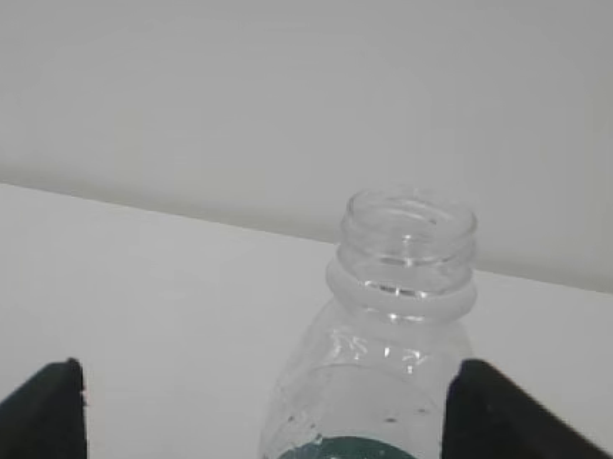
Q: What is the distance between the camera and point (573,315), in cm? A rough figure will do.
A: 43 cm
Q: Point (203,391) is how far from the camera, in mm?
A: 347 mm
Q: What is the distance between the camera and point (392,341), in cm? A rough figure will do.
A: 39 cm
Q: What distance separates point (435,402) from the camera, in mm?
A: 354 mm
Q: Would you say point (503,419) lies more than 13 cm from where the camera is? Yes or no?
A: no
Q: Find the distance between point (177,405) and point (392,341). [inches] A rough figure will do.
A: 5 in
